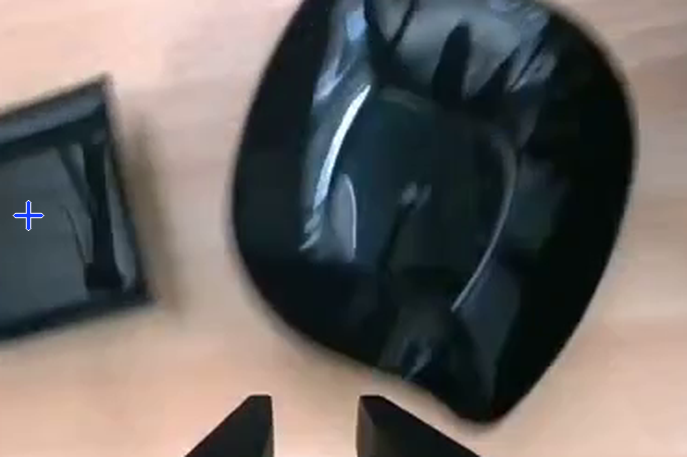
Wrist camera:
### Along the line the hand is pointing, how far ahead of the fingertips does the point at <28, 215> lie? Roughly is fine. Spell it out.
three inches

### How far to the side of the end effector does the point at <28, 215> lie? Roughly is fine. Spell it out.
left three inches

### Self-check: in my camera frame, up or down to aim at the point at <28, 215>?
up

